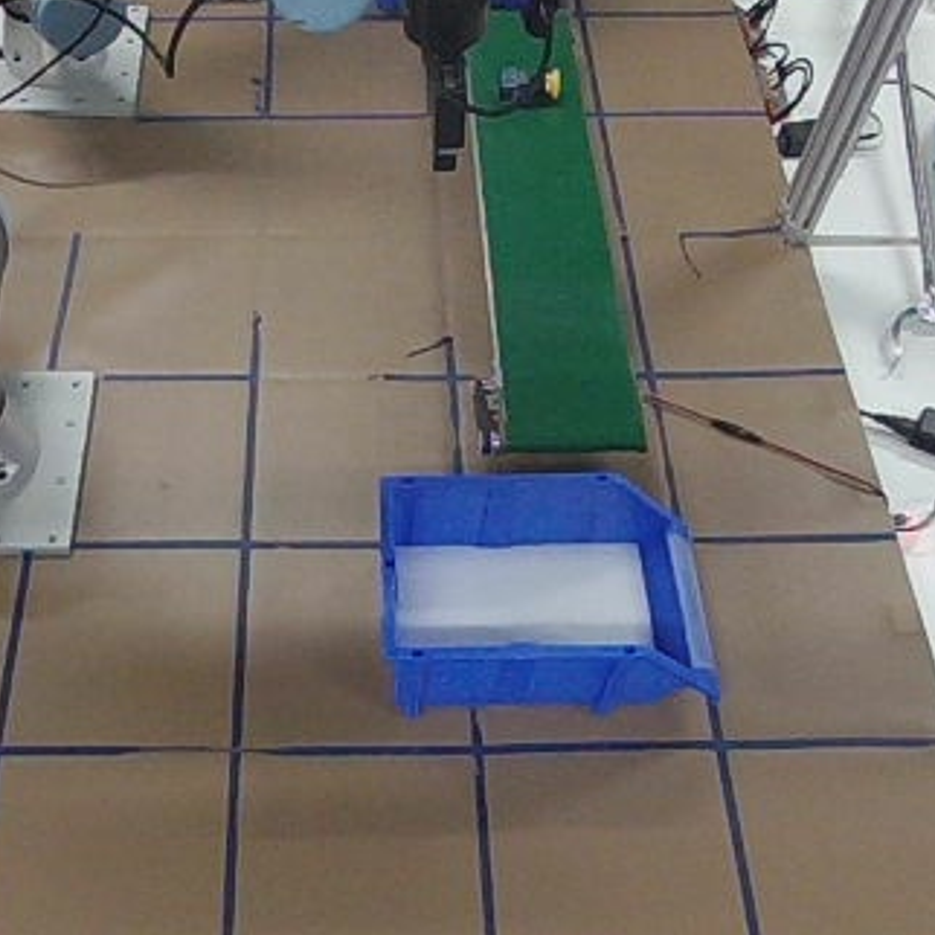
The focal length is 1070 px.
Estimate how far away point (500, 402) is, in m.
1.18
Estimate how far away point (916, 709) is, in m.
1.08
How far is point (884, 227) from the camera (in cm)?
152.2
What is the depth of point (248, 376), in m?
1.30
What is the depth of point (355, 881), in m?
1.00
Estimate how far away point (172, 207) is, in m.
1.45
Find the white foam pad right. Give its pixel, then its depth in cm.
(538, 590), 111.3 cm
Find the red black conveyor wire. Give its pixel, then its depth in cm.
(736, 431), 125.4 cm
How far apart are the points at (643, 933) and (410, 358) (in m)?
0.71
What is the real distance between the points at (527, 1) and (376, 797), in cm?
71.4
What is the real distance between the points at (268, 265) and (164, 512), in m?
0.40
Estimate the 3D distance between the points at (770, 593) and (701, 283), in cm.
45.6
